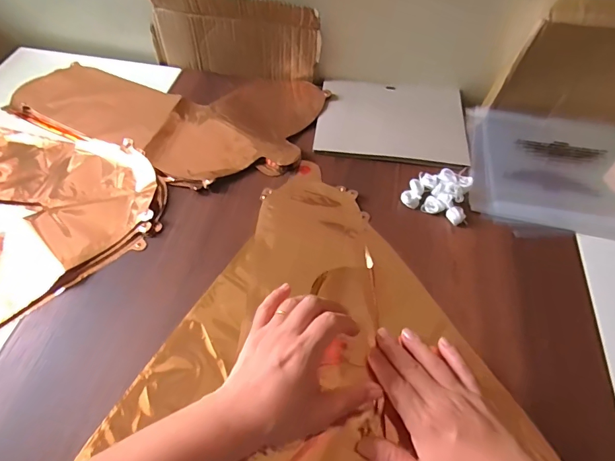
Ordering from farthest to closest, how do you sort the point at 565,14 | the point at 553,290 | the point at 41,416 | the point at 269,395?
1. the point at 565,14
2. the point at 553,290
3. the point at 41,416
4. the point at 269,395

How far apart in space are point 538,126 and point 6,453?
0.716 meters

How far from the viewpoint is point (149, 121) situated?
0.569 metres

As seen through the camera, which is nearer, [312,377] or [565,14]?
[312,377]

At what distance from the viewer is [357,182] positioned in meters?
0.511

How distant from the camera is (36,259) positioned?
1.441 ft

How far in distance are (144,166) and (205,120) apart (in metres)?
0.119

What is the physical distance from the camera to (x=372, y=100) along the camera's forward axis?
607 millimetres

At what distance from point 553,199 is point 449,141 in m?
0.147

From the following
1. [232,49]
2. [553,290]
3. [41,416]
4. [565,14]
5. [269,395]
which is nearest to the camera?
[269,395]

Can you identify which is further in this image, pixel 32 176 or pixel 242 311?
pixel 32 176

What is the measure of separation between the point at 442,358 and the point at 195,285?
251 millimetres

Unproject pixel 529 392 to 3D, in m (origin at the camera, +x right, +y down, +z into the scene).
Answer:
(0.204, 0.149, 0.372)

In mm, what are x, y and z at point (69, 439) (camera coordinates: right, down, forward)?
(-198, 174, 326)

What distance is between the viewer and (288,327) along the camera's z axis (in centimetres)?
32.7

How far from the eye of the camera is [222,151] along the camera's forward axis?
0.529m

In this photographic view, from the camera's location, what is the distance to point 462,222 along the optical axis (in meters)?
0.474

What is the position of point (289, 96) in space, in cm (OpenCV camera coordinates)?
(-3.0, -21.1, 64.3)

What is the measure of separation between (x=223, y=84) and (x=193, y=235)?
0.292m

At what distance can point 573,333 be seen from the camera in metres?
0.402

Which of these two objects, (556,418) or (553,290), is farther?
(553,290)

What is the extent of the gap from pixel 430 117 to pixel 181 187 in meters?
0.362

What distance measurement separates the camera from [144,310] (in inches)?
15.77
